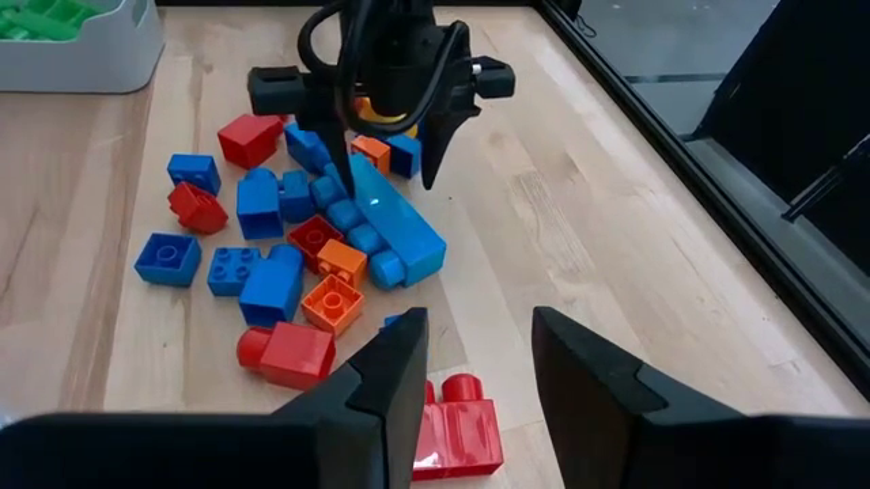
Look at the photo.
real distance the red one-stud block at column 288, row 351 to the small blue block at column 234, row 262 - 91 mm
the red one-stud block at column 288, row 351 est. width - 40 mm
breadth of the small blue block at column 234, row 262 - 29 mm
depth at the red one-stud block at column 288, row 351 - 278 mm
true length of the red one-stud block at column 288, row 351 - 60 mm
